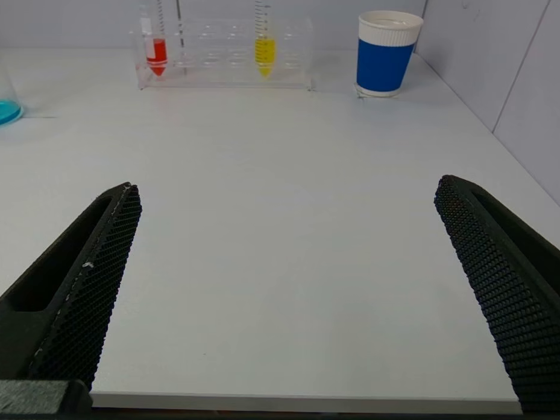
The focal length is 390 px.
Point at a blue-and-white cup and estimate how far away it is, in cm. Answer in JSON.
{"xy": [390, 28], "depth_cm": 45.5}
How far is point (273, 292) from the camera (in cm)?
26.7
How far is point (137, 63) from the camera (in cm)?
53.0
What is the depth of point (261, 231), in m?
0.316
